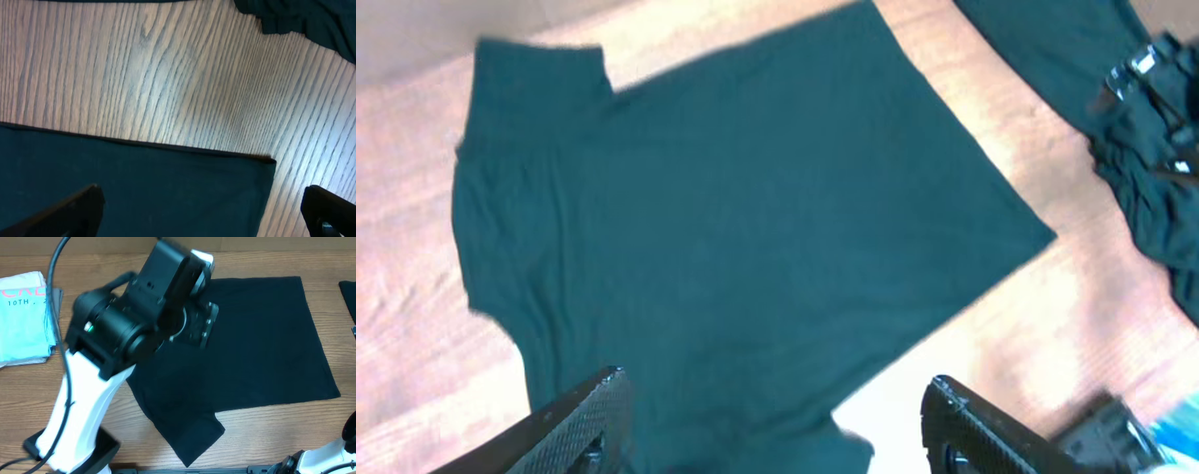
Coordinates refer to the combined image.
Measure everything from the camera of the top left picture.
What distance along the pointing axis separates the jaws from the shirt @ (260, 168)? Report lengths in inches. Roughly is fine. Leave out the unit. 5
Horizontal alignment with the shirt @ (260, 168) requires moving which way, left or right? right
